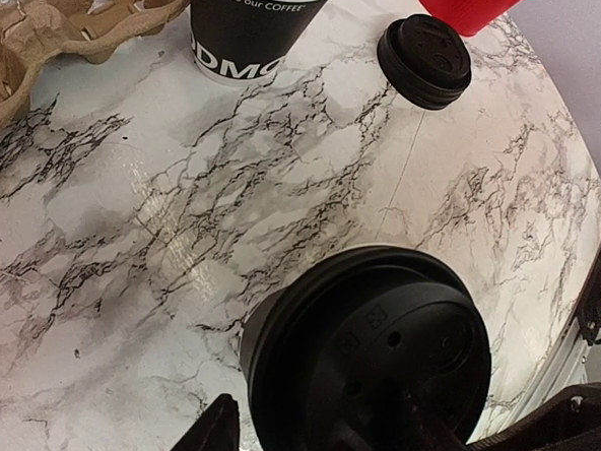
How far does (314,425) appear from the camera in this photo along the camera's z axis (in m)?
0.076

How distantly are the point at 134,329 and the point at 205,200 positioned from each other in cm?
8.7

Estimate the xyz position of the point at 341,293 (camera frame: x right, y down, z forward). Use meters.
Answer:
(0.011, 0.018, 0.088)

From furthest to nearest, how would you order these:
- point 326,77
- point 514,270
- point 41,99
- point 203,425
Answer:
point 514,270, point 326,77, point 41,99, point 203,425

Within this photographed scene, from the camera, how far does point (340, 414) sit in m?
0.079

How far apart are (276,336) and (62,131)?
0.627ft

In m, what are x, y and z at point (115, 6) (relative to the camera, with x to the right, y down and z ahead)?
(-0.141, -0.164, 0.197)

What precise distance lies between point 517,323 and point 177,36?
38.1cm

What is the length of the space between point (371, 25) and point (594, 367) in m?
0.519

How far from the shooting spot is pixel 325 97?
0.244 metres

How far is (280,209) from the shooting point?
216mm

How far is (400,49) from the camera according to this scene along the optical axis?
24.8cm

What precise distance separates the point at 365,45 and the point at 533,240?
0.258 m

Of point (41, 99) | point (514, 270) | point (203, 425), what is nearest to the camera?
point (203, 425)

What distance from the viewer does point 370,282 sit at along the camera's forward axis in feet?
0.292

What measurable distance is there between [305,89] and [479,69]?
0.232 m

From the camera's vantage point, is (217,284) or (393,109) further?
(393,109)

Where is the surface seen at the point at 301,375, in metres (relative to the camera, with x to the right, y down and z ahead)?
(0.000, 0.037, 0.078)

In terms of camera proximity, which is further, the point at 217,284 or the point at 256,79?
the point at 256,79

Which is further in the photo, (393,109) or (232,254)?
(393,109)

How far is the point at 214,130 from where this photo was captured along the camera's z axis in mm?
210

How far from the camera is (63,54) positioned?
0.182m

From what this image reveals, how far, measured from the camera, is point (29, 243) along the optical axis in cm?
15.9
